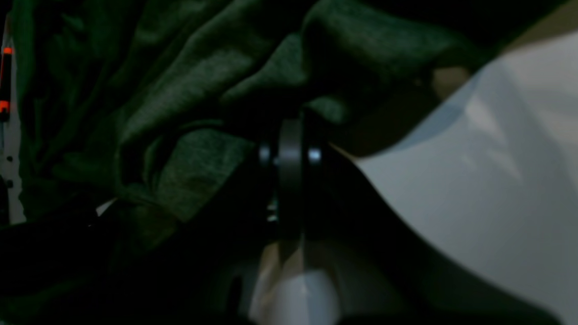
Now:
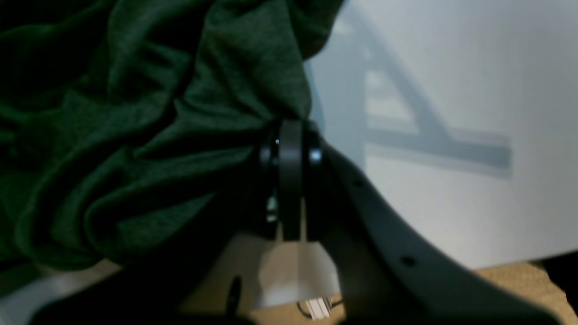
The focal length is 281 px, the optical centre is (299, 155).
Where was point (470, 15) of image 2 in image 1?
out of view
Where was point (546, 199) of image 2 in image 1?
out of view
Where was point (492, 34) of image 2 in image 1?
out of view
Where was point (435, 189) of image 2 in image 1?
out of view
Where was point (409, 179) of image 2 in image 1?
out of view
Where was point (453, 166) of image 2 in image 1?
out of view
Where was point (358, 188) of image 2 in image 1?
on the gripper
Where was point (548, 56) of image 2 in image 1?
out of view
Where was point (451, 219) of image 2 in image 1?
out of view
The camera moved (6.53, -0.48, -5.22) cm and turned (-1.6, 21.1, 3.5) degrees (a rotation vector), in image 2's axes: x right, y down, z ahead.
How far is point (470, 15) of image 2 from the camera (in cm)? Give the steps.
Match in image 1: out of view, so can't triangulate
Estimated depth ≈ 10.8 cm
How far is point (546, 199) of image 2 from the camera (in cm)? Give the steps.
Match in image 1: out of view, so can't triangulate
Estimated depth ≈ 11.0 cm
